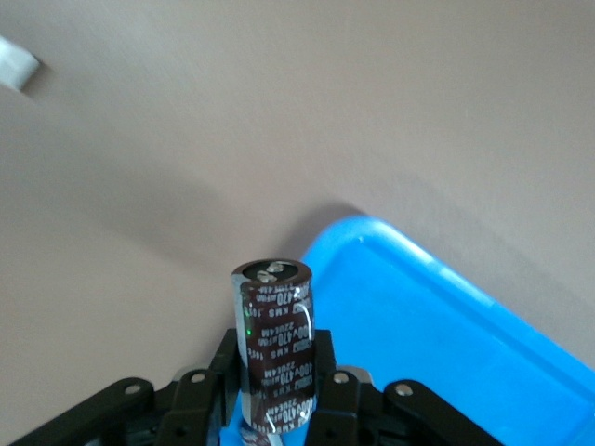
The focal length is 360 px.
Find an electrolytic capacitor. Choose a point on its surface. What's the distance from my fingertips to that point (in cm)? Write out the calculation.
Where the fingertips would meet: at (277, 363), depth ≈ 16.4 cm
Electrolytic capacitor: at (275, 344), depth ≈ 12.6 cm
Ahead = object depth − fingertip depth = 12.6 − 16.4 = -3.8 cm
Right of the fingertips ≈ 0.2 cm
Down from the fingertips ≈ -2.1 cm
Distance = √(ahead² + right² + down²) = √((-3.8)² + 0.2² + (-2.1)²) = 4.3 cm
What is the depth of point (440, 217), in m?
0.274
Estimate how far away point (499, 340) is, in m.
0.294
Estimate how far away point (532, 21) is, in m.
0.251
